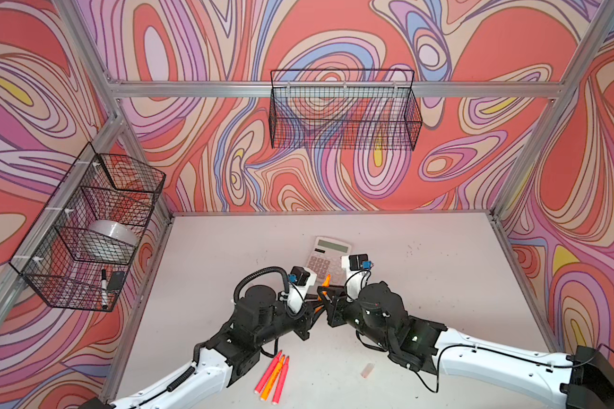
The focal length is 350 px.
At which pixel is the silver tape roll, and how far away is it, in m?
(106, 241), 0.709 m
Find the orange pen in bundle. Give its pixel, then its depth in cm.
(277, 367), 86.9 cm
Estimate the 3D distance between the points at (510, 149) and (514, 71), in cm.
25.5
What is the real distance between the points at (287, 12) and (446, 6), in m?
0.378
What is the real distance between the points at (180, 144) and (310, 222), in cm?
49.6
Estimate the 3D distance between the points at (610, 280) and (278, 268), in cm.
76.6
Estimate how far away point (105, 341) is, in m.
0.914
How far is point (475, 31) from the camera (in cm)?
85.9
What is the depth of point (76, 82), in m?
0.821
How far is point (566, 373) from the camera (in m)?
0.446
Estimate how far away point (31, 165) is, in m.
0.684
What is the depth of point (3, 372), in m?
0.613
